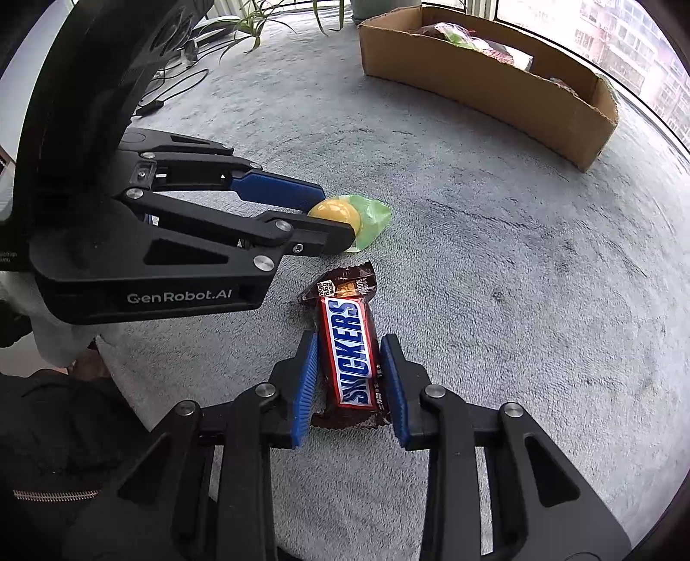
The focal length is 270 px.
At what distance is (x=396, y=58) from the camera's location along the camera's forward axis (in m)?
0.189

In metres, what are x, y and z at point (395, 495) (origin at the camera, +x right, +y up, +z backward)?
(0.025, -0.113, -0.098)

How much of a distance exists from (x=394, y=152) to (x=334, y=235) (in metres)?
0.095

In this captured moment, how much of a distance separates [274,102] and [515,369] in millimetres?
308

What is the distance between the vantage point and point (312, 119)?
20.7cm

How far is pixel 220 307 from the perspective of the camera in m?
0.074

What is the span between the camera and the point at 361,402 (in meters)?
0.096

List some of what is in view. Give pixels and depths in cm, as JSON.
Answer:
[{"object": "jelly cup", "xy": [336, 211], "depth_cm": 13.3}]

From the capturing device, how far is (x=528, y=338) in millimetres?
118

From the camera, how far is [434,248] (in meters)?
0.146

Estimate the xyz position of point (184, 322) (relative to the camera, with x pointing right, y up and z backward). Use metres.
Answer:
(-0.107, -0.032, -0.150)

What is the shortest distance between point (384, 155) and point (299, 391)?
0.165m

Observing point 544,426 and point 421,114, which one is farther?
point 421,114

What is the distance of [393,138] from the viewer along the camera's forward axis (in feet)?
0.604

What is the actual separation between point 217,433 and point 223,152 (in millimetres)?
142

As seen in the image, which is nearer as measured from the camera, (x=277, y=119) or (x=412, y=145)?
(x=412, y=145)

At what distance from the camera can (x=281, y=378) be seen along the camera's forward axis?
84 mm

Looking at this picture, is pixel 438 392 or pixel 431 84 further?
pixel 431 84
